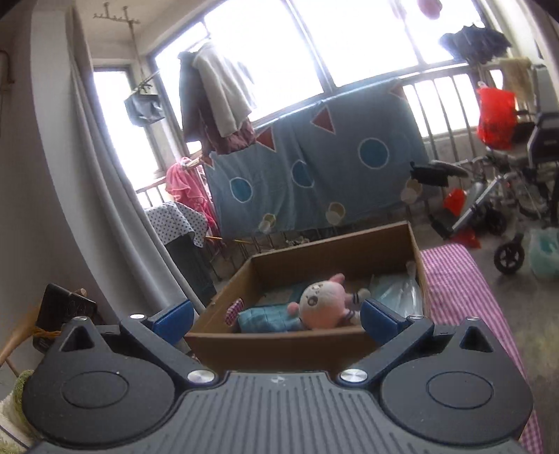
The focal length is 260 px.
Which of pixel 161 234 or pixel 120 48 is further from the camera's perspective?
pixel 120 48

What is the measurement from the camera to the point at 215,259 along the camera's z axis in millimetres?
2209

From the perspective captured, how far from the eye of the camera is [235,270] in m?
2.131

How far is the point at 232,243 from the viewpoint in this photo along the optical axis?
2.297m

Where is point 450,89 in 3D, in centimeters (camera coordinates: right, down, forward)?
(109.0, -89.3, 124.8)

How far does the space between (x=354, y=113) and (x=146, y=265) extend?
1.521 meters

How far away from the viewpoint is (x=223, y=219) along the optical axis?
7.251 feet

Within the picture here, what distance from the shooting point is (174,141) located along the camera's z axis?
237.4cm

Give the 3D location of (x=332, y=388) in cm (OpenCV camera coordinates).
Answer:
(1.2, 3.7, 5.1)

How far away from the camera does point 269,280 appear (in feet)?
2.009

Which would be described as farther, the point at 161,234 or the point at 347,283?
the point at 161,234

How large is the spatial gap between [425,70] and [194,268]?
2.002m

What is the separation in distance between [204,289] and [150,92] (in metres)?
1.644

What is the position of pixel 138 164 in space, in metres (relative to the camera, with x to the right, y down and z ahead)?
(-1.262, -0.571, 2.075)

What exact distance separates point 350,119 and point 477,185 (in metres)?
0.947

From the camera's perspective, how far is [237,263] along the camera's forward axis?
2186 millimetres

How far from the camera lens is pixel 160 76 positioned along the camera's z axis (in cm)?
206.3

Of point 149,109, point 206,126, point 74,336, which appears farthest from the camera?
point 149,109

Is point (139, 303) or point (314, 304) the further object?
point (139, 303)

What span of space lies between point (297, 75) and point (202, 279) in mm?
1664

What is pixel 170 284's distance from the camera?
1269 millimetres

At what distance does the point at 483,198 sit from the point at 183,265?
64.51 inches

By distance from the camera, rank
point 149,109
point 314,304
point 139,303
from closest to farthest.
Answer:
point 314,304 < point 139,303 < point 149,109
